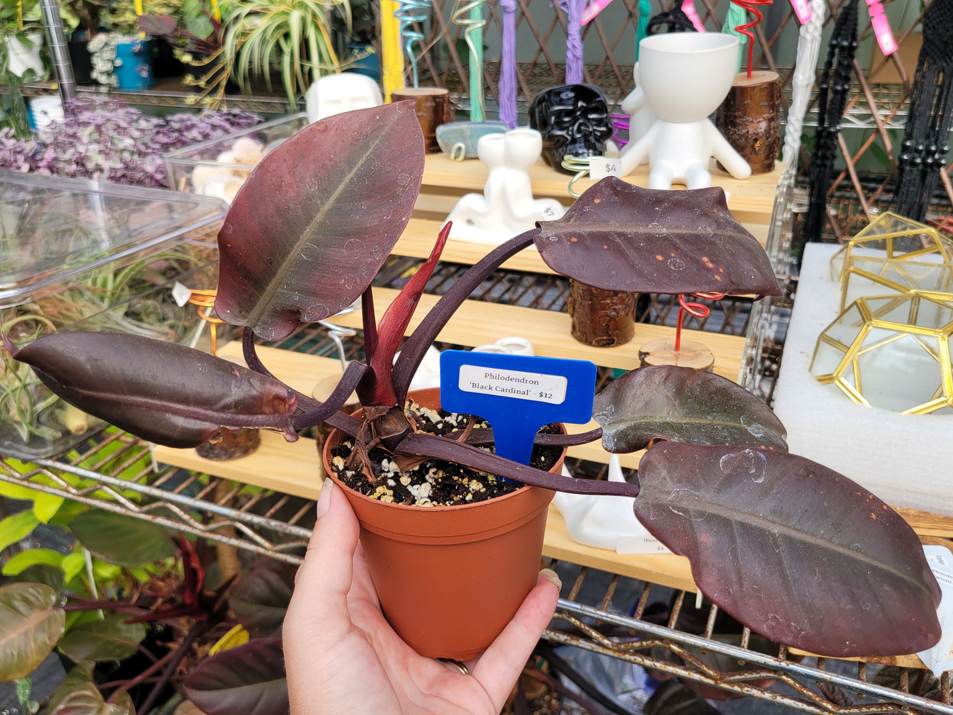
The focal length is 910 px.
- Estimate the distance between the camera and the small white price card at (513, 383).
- Around 433mm.
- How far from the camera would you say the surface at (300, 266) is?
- Around 436mm.
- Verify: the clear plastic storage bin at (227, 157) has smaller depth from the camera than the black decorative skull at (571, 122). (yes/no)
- No.
